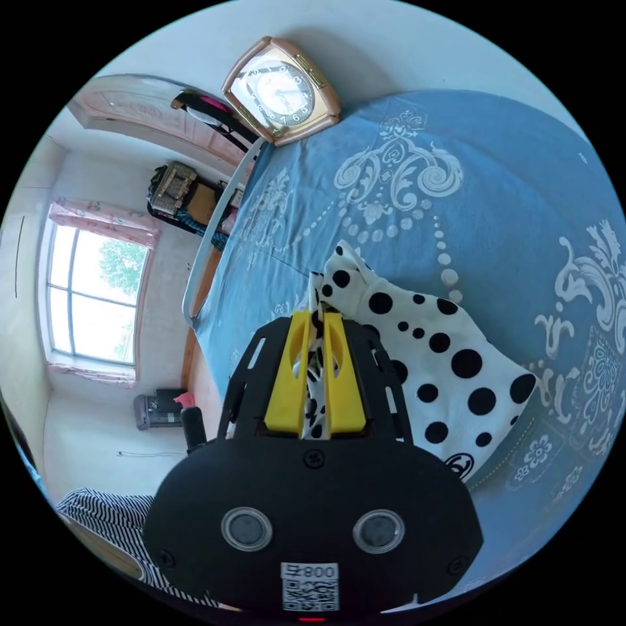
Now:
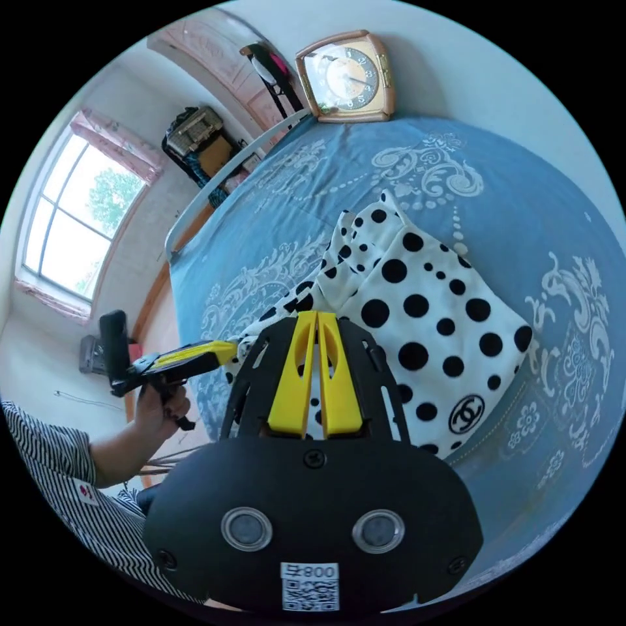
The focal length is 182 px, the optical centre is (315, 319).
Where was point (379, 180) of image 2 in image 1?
[346, 207]
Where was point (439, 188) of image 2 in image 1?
[412, 195]
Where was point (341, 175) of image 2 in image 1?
[310, 210]
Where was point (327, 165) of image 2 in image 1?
[295, 202]
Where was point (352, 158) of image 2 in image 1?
[315, 185]
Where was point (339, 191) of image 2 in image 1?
[312, 233]
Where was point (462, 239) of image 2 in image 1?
[450, 263]
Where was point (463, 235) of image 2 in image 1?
[451, 256]
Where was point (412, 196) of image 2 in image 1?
[384, 219]
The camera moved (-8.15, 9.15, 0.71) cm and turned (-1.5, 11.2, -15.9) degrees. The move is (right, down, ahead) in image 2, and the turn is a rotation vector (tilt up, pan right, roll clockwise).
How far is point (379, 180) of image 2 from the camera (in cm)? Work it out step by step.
Match in image 1: (346, 207)
Lens distortion: too large to triangulate
Depth by eye: about 31.8 cm
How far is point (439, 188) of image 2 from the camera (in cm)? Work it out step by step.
Match in image 1: (412, 195)
Lens distortion: too large to triangulate
Depth by eye: about 24.8 cm
